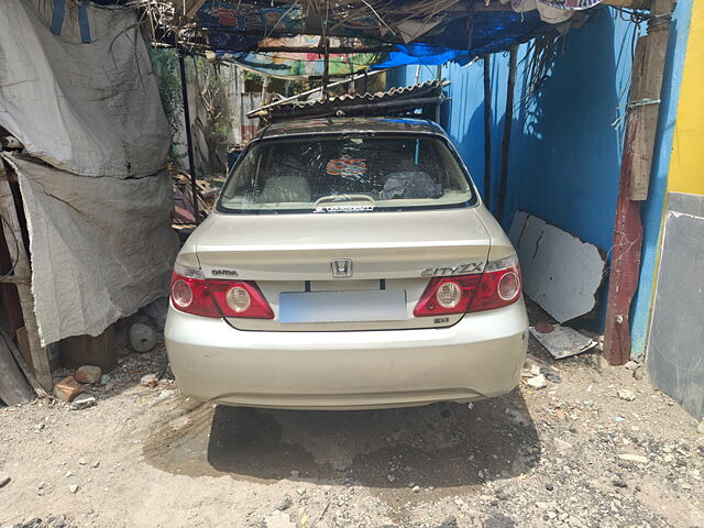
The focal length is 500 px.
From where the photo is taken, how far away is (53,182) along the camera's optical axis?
320cm

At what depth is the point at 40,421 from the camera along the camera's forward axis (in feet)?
10.1

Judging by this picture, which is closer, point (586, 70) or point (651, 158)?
point (651, 158)

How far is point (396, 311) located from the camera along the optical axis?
7.28ft

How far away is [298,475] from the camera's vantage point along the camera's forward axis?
257cm

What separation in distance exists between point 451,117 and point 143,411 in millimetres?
8143

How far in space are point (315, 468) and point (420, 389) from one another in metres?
0.81

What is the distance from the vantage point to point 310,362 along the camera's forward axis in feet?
7.17

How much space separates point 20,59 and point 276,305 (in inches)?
99.9

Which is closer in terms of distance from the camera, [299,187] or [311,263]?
[311,263]

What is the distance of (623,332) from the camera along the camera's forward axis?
11.6 feet

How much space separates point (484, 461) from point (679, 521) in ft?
2.89

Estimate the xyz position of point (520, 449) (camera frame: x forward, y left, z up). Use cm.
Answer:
(277, -94, -103)

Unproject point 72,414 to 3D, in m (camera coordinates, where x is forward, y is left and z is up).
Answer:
(3.18, 1.79, -0.96)

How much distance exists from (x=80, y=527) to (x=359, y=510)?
127 cm

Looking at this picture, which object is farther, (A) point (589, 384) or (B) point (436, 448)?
(A) point (589, 384)

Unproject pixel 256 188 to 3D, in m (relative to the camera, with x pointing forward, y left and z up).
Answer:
(3.01, 0.58, 0.46)

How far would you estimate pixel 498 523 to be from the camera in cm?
223

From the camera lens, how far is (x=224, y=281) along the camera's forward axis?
2.26 m

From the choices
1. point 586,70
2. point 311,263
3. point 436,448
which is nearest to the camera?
point 311,263

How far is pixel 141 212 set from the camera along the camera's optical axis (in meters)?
4.07

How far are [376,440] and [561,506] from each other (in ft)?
3.24

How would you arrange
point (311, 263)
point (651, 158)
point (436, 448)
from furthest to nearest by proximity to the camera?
point (651, 158), point (436, 448), point (311, 263)
